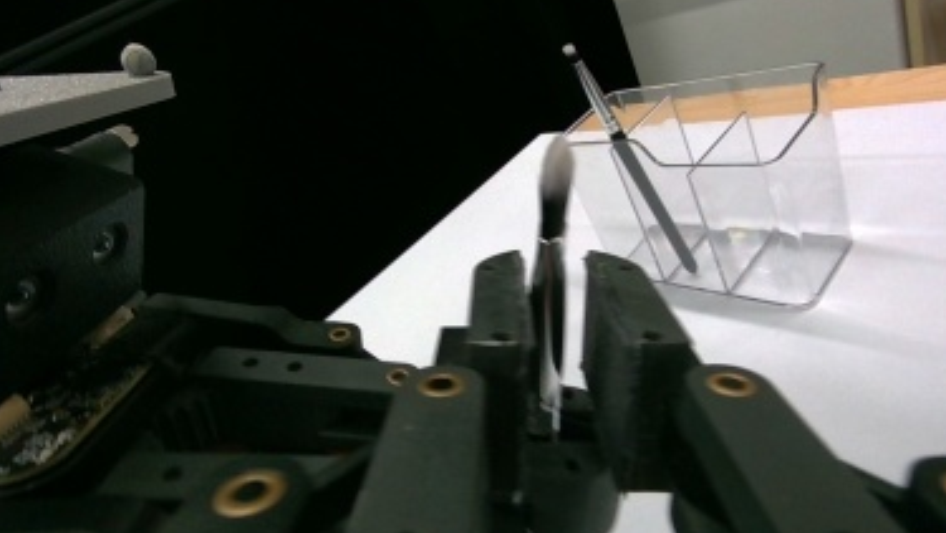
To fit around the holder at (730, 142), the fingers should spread 5.1 inches.
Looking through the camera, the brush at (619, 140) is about 10.9 inches away.
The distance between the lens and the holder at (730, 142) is 11.2 inches.
